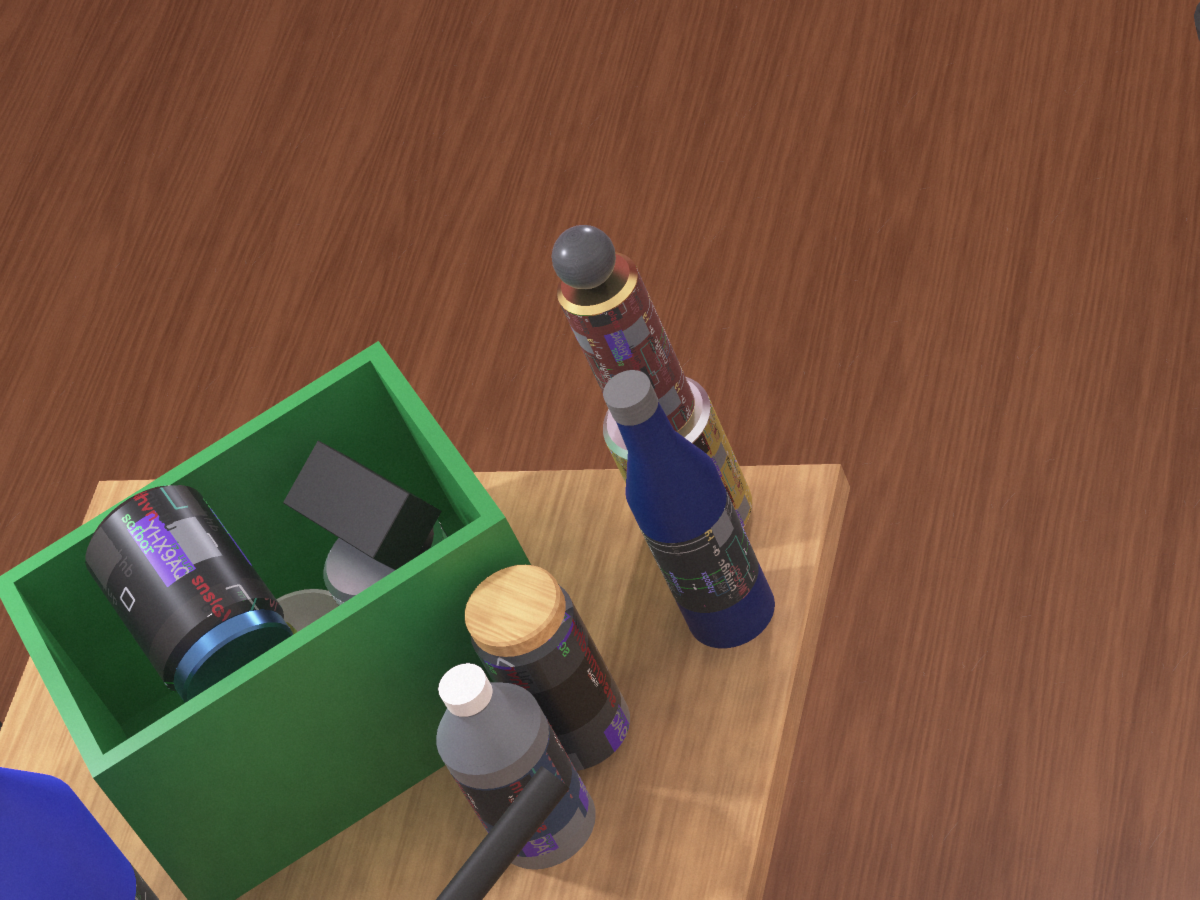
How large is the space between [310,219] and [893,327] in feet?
2.62

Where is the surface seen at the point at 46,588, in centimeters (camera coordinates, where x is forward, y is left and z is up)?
(203.2, 36.6, -9.2)

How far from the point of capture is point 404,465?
2114 millimetres

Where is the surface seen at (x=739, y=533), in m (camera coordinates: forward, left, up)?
(1.963, -0.089, -0.053)

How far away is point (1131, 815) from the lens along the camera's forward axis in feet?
9.29

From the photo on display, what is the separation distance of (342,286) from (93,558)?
1690 mm

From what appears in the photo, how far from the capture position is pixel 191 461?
2.04m

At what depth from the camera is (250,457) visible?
2046 millimetres

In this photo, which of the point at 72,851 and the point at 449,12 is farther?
the point at 449,12

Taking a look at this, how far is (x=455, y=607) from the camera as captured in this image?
6.375ft

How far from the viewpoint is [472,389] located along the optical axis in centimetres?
345.3

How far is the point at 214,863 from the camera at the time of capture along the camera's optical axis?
198.1 cm

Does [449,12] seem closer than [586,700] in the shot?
No

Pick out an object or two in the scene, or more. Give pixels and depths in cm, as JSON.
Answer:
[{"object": "jar", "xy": [183, 588], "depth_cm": 191.8}]

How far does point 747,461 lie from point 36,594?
1.34 metres

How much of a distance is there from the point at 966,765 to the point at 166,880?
1091mm

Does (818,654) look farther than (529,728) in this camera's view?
Yes

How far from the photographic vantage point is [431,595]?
1927 millimetres
